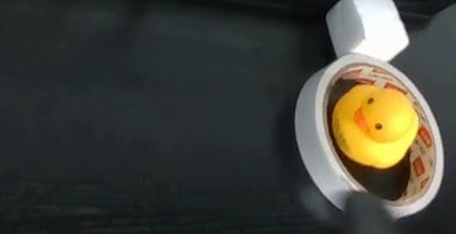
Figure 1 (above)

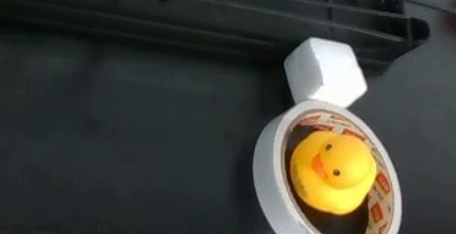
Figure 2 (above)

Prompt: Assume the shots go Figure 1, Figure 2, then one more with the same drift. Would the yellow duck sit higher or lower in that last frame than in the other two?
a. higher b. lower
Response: b.

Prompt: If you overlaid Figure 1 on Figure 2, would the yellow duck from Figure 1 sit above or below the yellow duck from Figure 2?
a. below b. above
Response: b.

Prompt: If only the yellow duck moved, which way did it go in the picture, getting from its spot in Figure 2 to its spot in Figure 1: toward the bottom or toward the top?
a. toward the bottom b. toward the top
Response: b.

